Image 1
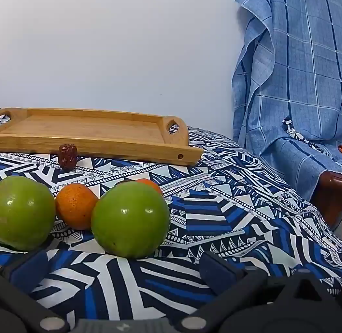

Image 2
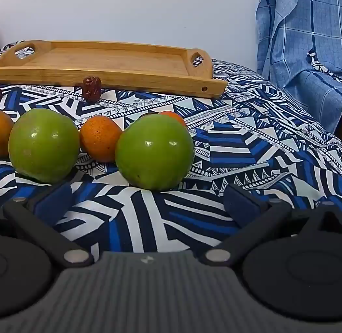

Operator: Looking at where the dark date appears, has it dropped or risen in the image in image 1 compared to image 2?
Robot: Dropped.
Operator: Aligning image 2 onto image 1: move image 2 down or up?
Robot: Down.
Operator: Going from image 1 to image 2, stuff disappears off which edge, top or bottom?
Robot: Top.
